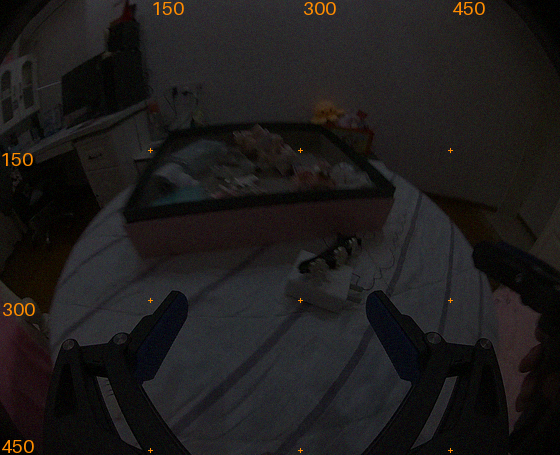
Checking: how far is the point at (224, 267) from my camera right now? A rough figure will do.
19 cm.
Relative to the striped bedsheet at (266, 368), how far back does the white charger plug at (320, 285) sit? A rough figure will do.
3 cm.
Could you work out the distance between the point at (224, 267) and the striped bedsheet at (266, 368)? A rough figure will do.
10 cm.
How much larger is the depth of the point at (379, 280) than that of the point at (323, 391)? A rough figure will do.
7 cm.
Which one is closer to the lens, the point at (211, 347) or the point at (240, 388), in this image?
The point at (240, 388).
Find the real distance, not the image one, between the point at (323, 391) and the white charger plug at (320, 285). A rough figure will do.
8 cm.
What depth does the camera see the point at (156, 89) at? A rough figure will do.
106 cm.
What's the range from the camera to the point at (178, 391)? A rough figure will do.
11 cm.
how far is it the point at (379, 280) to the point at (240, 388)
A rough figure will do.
16 cm.
